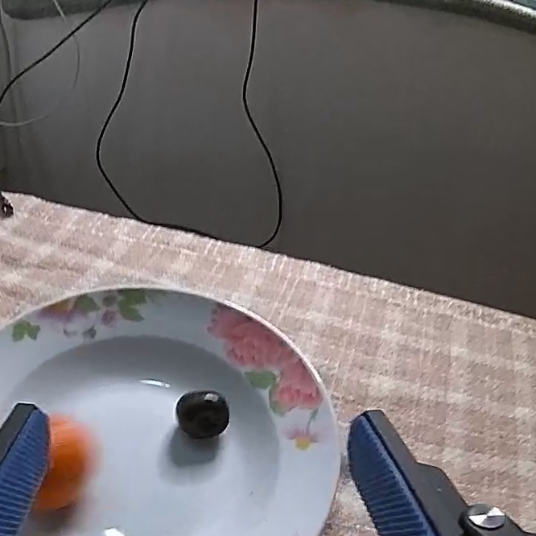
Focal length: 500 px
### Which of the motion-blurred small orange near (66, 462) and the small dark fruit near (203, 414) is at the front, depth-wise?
The motion-blurred small orange.

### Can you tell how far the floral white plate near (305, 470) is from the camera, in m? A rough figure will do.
0.19 m.

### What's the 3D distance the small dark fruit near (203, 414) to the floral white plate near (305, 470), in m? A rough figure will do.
0.05 m.

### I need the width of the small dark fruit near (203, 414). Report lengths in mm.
24 mm.

